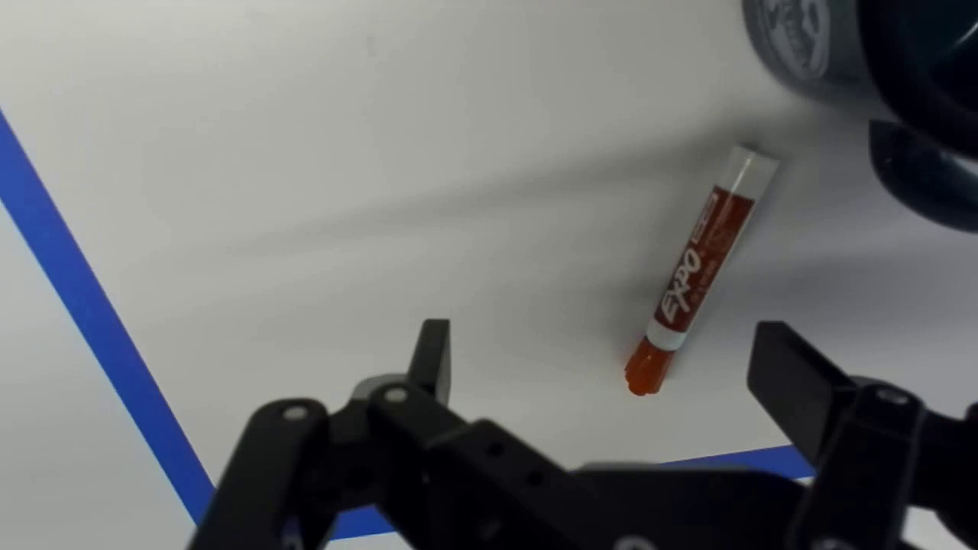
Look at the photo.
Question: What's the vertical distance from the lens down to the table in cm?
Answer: ~23.5 centimeters

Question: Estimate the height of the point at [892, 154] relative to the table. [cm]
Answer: ~2.6 centimeters

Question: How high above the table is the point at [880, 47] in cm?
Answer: ~9.0 centimeters

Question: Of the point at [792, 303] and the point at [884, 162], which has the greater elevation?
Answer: the point at [884, 162]

